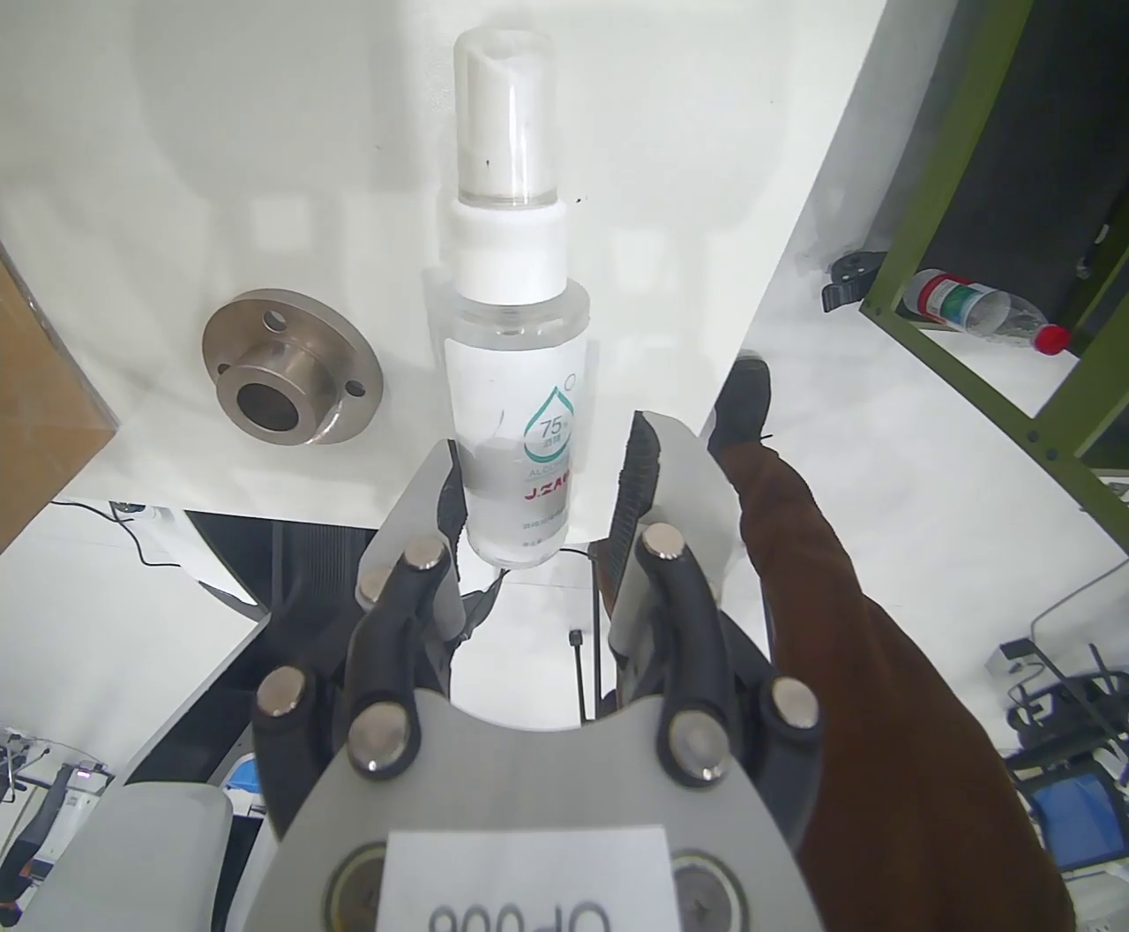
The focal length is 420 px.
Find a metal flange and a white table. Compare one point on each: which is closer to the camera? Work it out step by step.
Metal flange: pixel (291, 365), depth ≈ 12.3 cm
White table: pixel (263, 132), depth ≈ 9.9 cm
Depths: 9.9 < 12.3
Closer: white table
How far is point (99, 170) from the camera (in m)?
0.10
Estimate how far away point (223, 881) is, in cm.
35.6
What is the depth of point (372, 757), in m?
0.05
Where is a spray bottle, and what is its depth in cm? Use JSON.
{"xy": [511, 351], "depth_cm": 8.7}
